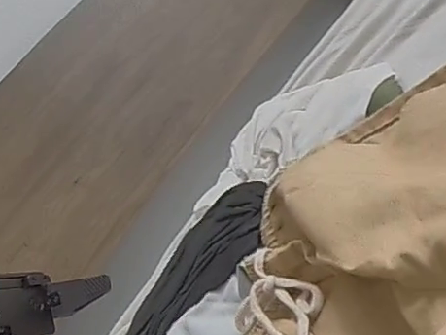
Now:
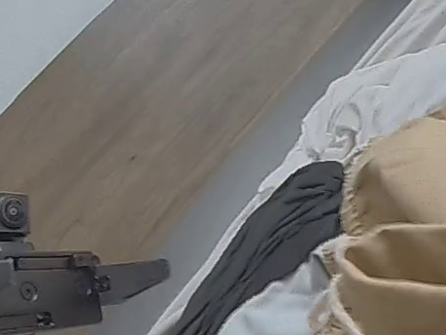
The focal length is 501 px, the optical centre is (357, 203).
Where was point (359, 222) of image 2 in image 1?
[274, 237]
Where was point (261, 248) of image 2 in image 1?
[197, 263]
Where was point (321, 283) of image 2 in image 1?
[245, 291]
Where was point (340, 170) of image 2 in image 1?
[263, 190]
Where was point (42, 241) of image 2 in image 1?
out of view
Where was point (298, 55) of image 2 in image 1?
[231, 77]
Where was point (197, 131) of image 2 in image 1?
[136, 154]
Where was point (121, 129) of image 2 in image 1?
[63, 154]
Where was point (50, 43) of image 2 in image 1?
out of view
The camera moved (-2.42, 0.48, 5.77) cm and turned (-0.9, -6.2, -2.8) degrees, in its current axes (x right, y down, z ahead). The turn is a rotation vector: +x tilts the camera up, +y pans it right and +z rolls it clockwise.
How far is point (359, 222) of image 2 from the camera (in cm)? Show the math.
Match in image 1: (274, 237)
Lens distortion: small
Corrected for the turn = (274, 237) rotated by (0.9, 6.2, 2.8) degrees = (328, 226)
Disparity in x = 328 - 359 = -31 px
Pixels from centre = 328 - 357 = -29 px
Depth = (focal length × move right - pixels from centre × move ahead) / disparity = (501 × (-2.42) - (-29) × 5.77) / (-31) = (-1212.42 - (-167.33)) / (-31) = -1045.09 / (-31) = 33.7 cm
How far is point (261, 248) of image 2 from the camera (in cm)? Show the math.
Match in image 1: (197, 263)
Lens distortion: too large to triangulate
Estimated depth ≈ 47.2 cm
